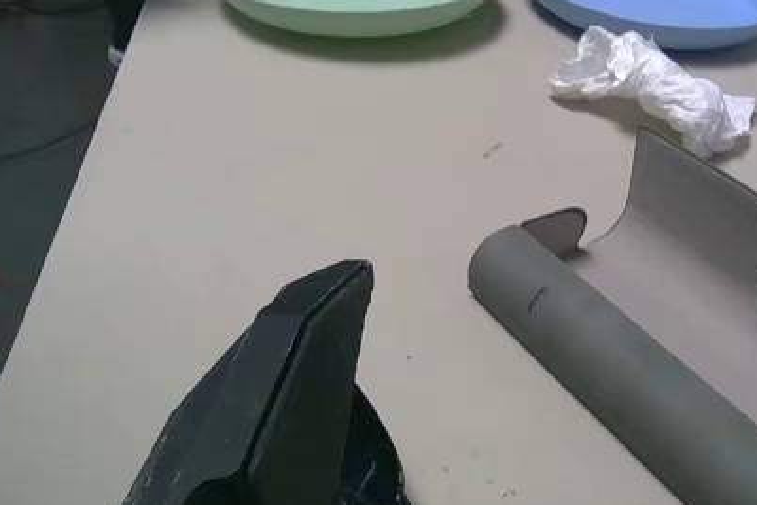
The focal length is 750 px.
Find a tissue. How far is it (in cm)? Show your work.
Position in the image: (625, 65)
Opposite edges: (577, 57), (750, 129)
Size in the image = sqrt((750 - 577)^2 + (129 - 57)^2) = 187 px
True size ≈ 10.1 cm
Distance from the camera = focal length * true size / size in the image = 750 * 10.1 / 187 = 40.5 cm
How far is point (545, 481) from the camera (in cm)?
21.9
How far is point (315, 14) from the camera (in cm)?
42.2
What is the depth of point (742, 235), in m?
0.281
